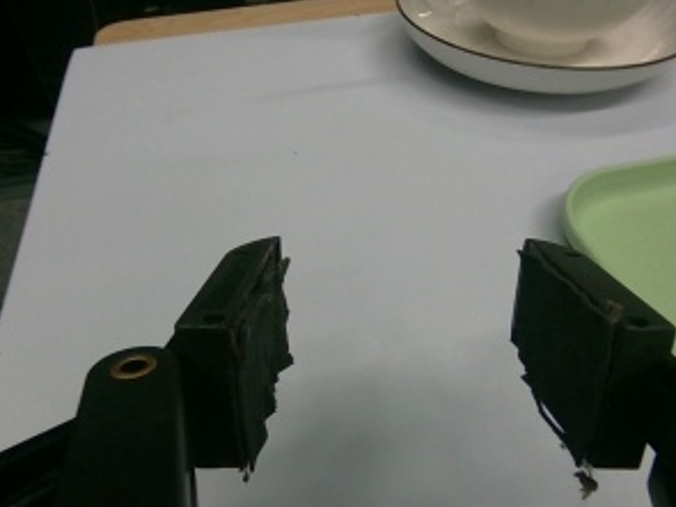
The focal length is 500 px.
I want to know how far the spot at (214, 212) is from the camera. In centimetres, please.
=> 22.9
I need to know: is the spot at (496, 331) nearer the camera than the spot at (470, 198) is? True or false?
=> true
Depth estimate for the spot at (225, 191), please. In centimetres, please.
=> 23.9
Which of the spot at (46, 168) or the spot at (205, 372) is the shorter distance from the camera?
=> spot at (205, 372)
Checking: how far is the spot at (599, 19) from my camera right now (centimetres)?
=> 26.2
